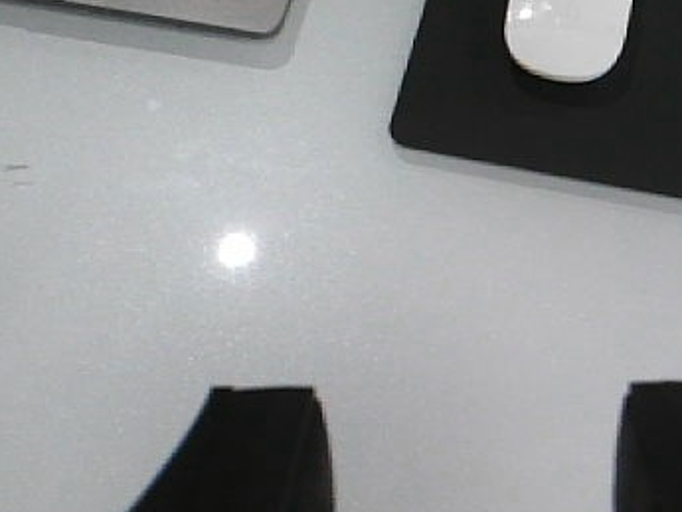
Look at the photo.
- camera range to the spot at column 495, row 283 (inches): 15.7
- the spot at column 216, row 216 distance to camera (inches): 16.6
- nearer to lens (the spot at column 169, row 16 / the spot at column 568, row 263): spot at column 568, row 263
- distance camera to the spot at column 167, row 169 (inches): 17.1
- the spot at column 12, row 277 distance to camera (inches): 16.2
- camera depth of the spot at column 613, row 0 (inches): 17.3
